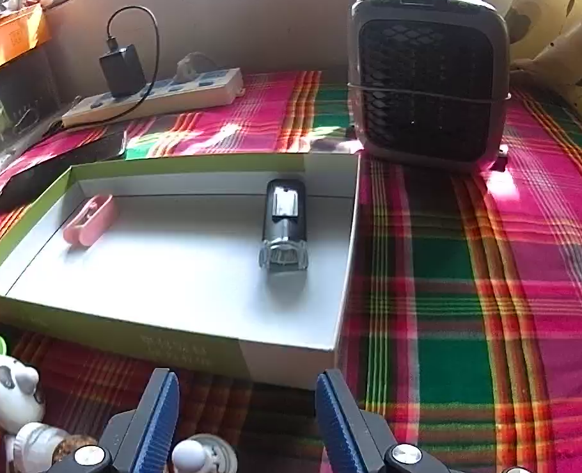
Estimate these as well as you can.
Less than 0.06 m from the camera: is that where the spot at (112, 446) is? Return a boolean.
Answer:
false
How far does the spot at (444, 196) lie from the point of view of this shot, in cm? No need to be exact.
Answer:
The depth is 27 cm.
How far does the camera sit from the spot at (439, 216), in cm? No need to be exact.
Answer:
Close to 25 cm.
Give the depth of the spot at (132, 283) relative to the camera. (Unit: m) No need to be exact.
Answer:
I'd estimate 0.23 m.
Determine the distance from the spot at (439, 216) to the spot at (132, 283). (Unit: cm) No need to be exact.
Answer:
Roughly 20 cm in a straight line.
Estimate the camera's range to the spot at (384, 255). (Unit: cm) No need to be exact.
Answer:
Somewhere near 23 cm.
